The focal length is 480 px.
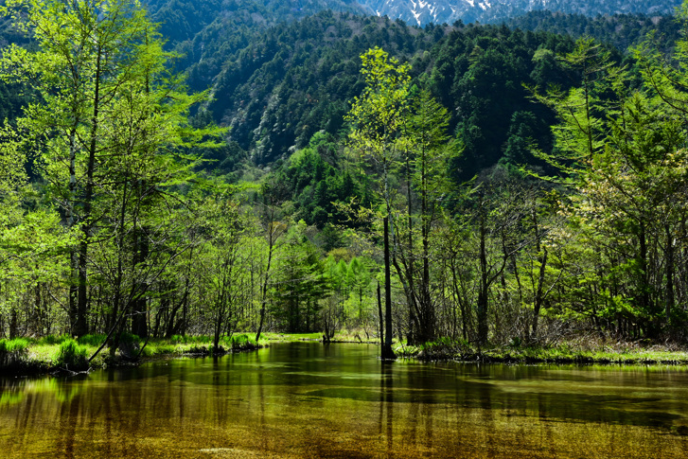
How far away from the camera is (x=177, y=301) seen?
79.9ft

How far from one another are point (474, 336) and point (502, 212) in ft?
18.6

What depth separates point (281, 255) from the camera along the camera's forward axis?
4307 centimetres

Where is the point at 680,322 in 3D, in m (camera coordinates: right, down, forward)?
(12.26, 3.34, 17.53)

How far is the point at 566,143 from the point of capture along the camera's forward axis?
27.4m

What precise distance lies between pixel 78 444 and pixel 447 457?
4014 mm

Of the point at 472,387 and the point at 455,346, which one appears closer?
the point at 472,387

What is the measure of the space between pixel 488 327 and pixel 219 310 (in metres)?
15.0

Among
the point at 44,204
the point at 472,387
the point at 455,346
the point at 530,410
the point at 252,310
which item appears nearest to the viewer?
the point at 530,410

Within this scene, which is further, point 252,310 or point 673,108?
point 252,310

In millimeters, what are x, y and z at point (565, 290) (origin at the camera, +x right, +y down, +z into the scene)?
(9424, 2544, 20439)

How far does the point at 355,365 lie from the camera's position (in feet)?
58.5

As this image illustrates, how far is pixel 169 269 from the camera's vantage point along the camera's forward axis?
741 inches

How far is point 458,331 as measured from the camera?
2616 centimetres

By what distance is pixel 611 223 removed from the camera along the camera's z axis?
19.6m

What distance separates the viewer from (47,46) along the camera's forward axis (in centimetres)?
1730

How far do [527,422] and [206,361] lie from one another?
1486 cm

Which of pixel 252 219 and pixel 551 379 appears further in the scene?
pixel 252 219

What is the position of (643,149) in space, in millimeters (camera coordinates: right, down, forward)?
(12775, -3459, 20152)

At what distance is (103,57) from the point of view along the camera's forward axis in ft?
59.5

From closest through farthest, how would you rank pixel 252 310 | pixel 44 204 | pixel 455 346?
1. pixel 455 346
2. pixel 44 204
3. pixel 252 310

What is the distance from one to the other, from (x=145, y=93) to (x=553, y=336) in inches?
780

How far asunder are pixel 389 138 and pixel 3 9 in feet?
49.4
